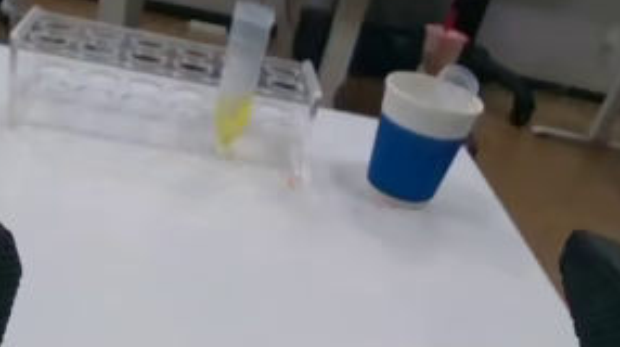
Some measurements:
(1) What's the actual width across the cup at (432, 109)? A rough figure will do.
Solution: Best guess: 66 millimeters.
